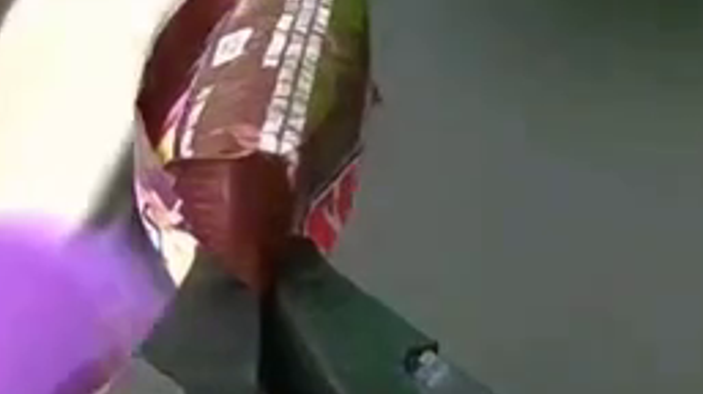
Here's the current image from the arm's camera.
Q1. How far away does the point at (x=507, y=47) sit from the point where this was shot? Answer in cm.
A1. Around 32.0 cm.

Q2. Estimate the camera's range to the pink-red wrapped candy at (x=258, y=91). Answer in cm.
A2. 10.8 cm or so.

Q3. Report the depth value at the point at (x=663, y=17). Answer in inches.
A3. I'd say 12.0 in.

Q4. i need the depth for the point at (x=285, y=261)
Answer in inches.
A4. Its depth is about 3.9 in.

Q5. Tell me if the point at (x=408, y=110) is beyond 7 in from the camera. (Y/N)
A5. Y

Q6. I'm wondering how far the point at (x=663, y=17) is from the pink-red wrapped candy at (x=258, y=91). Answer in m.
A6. Straight line: 0.230 m.

